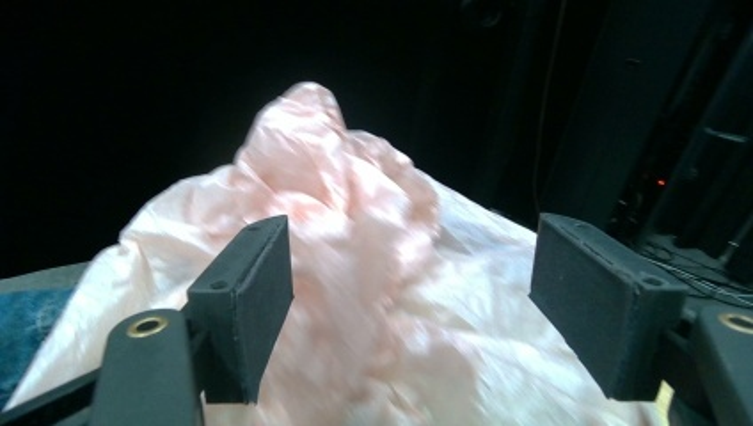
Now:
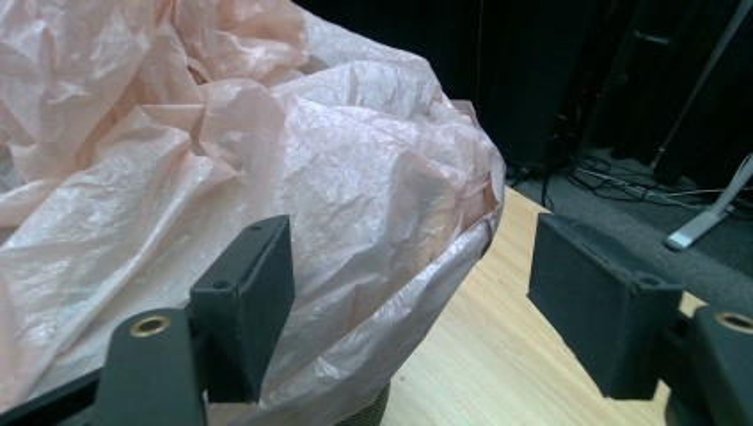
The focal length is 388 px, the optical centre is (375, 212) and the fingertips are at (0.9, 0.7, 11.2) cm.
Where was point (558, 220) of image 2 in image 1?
out of view
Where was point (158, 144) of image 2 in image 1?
[365, 409]
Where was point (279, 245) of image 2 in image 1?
out of view
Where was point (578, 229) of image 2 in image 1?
out of view
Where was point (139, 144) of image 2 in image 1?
[357, 406]
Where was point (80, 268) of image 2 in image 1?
out of view
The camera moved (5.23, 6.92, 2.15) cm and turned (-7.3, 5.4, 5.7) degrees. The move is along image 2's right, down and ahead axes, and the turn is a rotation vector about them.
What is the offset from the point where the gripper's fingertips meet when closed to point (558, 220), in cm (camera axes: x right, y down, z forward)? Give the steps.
Match in image 1: out of view, so can't triangulate
Depth ≈ 9.2 cm
Right of the camera = (x - centre x) * depth / focal length = (558 - 375) * 9.2 / 388 = 4.3 cm
Down from the camera = (y - centre y) * depth / focal length = (220 - 212) * 9.2 / 388 = 0.2 cm
Offset = (right, down, depth) - fingertips = (4.3, 0.2, 9.2) - (0.9, 0.7, 11.2) = (3.4, -0.5, -2.0) cm
Would the fingertips close on that exact spot? maybe
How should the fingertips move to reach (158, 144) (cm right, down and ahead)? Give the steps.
Match in image 1: (365, 409)
Lens distortion: small
With the camera's turn undone = (365, 409) rotated by (7.3, -5.4, -5.7) degrees = (346, 353)
Shift in y = 353 - 144 = 209 px
Pixels from centre = 353 - 212 = 141 px
Depth = (focal length * move down - pixels from centre * move ahead) / shift = (388 * 6.92 - 141 * 2.15) / 209 = (2684.96 - 303.15) / 209 = 2381.81 / 209 = 11.4 cm
Right of the camera = (x - centre x) * depth / focal length = (158 - 375) * 11.4 / 388 = -6.4 cm
Down from the camera = (y - centre y) * depth / focal length = (144 - 212) * 11.4 / 388 = -2.0 cm
Offset = (right, down, depth) - fingertips = (-6.4, -2.0, 11.4) - (0.9, 0.7, 11.2) = (-7.3, -2.7, 0.2) cm
Would the fingertips close on that exact spot? no
